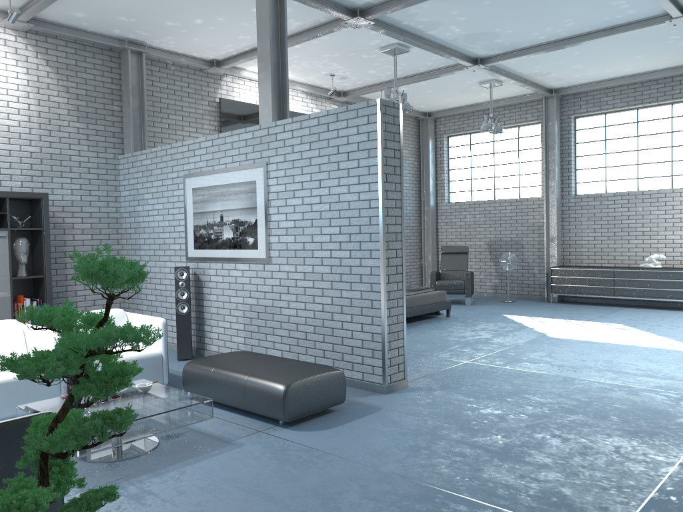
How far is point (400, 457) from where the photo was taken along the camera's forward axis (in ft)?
11.9

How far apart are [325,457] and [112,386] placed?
2.10 m

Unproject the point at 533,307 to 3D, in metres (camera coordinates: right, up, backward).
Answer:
(3.42, -0.91, -10.55)

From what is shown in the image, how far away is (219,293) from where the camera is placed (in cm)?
658

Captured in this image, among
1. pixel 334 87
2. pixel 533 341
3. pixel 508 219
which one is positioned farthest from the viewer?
pixel 508 219

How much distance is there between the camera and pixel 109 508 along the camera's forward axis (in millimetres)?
3015

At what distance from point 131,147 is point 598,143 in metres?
8.22

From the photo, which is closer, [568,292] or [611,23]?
[611,23]

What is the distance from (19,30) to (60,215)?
2.22m

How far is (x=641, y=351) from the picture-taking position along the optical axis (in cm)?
657

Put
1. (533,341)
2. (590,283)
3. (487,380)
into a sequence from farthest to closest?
1. (590,283)
2. (533,341)
3. (487,380)

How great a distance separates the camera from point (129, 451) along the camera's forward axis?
3797 millimetres

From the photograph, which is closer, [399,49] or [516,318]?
[399,49]

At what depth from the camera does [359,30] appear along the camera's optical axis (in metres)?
7.64

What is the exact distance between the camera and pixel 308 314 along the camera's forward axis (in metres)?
5.64

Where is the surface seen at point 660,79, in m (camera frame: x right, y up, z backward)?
(5.44, 3.02, -10.08)

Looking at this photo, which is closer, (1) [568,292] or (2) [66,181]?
(2) [66,181]

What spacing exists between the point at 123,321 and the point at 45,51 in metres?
3.87

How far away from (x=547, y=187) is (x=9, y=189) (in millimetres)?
8947

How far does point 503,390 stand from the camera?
5076 millimetres

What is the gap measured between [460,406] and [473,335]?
10.8 feet

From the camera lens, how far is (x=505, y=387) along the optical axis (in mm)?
5182

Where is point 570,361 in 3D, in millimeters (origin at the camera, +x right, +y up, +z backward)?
(2370, -1094, -6119)
